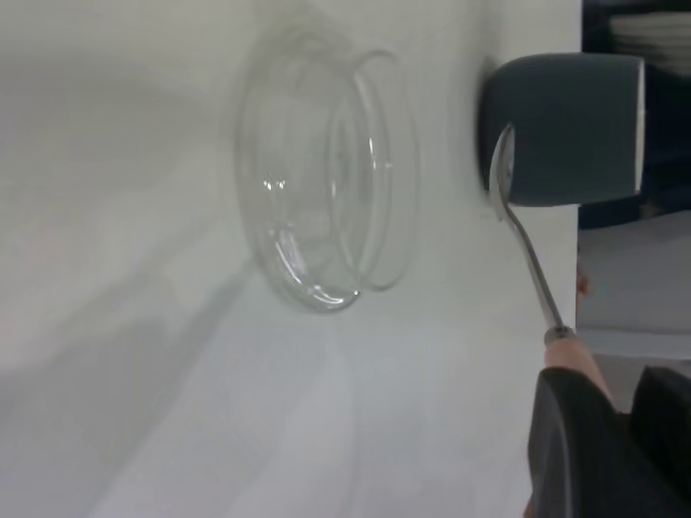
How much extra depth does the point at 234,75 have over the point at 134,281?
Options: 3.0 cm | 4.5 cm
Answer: 3.0 cm
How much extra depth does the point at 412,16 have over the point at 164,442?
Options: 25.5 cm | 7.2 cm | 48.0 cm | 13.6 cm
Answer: 13.6 cm
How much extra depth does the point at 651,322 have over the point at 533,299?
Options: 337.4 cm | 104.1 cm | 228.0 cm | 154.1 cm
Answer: 104.1 cm
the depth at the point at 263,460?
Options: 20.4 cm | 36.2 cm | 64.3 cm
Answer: 20.4 cm
